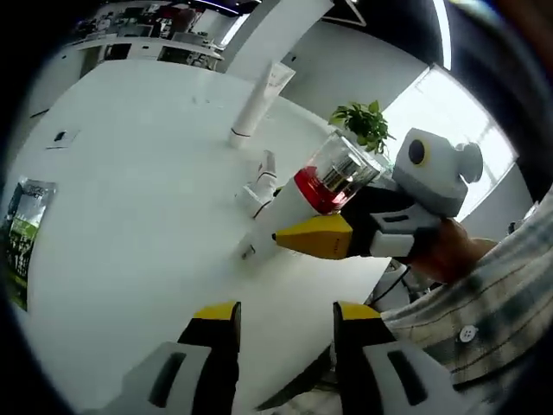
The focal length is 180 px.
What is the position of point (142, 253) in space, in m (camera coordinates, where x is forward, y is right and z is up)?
(0.132, -0.134, -0.033)

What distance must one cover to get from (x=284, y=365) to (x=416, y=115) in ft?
8.690

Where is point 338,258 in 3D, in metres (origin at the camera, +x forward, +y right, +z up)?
(0.119, 0.037, -0.027)

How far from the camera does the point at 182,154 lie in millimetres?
237

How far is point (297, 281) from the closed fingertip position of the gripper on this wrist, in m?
0.107

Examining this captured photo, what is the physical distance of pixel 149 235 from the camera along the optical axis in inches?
5.75

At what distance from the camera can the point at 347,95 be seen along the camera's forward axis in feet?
6.762

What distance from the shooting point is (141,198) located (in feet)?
0.523

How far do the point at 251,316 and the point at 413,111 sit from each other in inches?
104.39

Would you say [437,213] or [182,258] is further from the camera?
[182,258]

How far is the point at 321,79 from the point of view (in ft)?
7.256

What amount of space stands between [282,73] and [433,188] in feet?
0.911

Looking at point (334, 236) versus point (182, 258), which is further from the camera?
point (182, 258)

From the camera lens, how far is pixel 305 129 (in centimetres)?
76.1

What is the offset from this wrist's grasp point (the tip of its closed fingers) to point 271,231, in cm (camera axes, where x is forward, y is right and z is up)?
(1.8, -0.7, 4.1)

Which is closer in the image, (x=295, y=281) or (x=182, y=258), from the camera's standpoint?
(x=182, y=258)

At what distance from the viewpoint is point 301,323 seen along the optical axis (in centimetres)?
18.8

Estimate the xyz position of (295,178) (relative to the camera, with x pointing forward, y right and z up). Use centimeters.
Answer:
(12.4, 0.8, 2.8)

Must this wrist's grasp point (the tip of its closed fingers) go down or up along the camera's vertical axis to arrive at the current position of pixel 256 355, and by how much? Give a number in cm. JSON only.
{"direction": "down", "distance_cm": 8.1}

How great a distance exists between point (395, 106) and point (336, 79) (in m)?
0.988

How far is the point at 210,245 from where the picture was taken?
0.186m

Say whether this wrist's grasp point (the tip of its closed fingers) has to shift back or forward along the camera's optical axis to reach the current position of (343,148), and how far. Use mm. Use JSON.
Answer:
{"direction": "back", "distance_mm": 24}

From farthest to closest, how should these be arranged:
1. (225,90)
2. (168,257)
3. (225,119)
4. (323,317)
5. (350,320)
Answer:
(225,90) → (225,119) → (323,317) → (168,257) → (350,320)

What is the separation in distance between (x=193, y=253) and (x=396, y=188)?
0.215 meters

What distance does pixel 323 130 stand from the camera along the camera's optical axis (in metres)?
1.034

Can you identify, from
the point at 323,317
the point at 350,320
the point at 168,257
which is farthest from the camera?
the point at 323,317

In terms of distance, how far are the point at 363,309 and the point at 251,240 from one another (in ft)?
0.358
